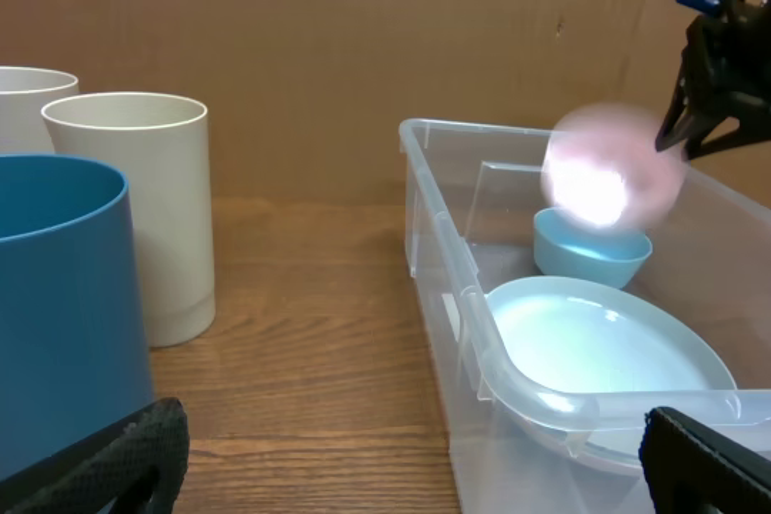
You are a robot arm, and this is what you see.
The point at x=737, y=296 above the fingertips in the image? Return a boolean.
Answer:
True.
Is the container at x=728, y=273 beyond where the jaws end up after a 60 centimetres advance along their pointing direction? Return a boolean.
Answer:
False
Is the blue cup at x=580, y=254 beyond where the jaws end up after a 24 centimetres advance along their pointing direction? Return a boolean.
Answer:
True
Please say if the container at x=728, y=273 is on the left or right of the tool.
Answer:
The container at x=728, y=273 lies to the gripper's right.
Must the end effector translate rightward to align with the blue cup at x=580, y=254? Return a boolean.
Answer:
True
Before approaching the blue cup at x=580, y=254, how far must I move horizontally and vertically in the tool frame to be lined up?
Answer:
The sideways and vertical offset from the gripper's axis to the blue cup at x=580, y=254 is 14.5 centimetres to the right and 10.8 centimetres down.
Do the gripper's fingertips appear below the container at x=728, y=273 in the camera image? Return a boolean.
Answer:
True.
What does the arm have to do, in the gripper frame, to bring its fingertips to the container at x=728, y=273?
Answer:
It's 26.2 centimetres to the right, 11.0 centimetres down and 27.3 centimetres forward.
